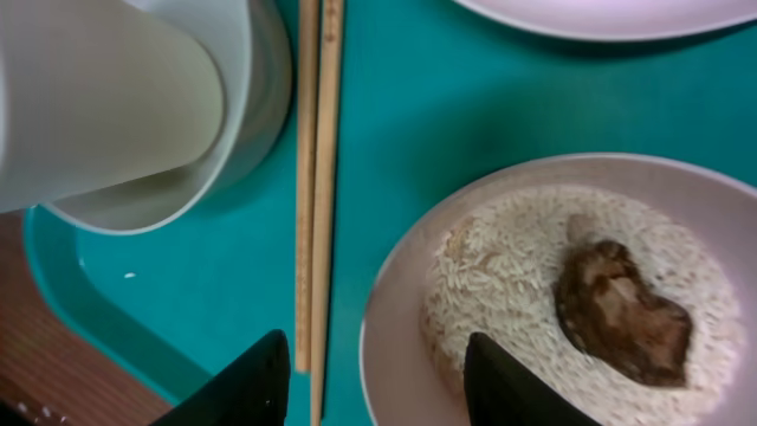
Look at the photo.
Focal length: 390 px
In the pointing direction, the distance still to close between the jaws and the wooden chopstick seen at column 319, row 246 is 6.6 centimeters.
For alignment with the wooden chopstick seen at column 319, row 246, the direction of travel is left.
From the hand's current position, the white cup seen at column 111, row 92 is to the left.
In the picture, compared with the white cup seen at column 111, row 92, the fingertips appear lower.
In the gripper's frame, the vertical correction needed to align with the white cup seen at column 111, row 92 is 5.9 centimeters up.
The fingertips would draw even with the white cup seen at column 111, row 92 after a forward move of 2.7 centimeters.
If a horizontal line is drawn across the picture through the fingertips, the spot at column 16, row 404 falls below it.
